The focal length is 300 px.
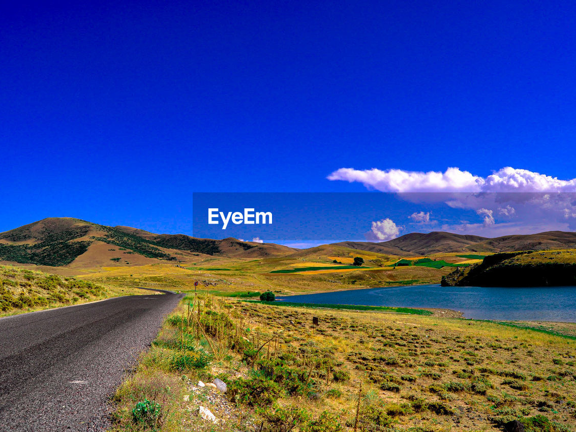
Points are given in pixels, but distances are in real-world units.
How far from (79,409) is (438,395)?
43.9 feet

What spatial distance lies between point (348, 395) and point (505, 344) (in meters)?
20.0

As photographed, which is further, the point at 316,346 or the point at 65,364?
the point at 316,346

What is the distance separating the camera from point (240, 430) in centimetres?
668

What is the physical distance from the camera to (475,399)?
12717 mm

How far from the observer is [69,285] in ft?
110

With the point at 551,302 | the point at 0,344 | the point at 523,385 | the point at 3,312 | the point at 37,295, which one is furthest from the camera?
the point at 551,302

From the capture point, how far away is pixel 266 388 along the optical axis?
873cm

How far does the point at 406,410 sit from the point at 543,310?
55230 millimetres

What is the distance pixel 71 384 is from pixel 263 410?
4.58m

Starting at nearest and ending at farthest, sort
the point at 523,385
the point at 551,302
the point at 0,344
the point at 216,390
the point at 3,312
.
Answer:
the point at 216,390 → the point at 0,344 → the point at 523,385 → the point at 3,312 → the point at 551,302

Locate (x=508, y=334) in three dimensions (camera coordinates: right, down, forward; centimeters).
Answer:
(2114, 1142, 2878)

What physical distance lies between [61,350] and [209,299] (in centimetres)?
2034

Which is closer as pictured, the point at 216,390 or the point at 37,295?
the point at 216,390

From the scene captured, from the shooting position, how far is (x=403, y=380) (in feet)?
48.9

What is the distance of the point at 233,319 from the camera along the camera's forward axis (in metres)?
24.2

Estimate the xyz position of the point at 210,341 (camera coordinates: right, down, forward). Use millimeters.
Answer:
(-3079, 5013, 11966)

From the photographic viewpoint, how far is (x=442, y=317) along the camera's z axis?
149ft

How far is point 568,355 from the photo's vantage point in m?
21.0

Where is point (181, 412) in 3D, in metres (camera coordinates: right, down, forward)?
(-2.20, 4.09, 6.25)

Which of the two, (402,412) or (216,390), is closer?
(216,390)

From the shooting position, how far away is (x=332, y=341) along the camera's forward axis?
73.0 ft

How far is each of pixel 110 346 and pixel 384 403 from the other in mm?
10457
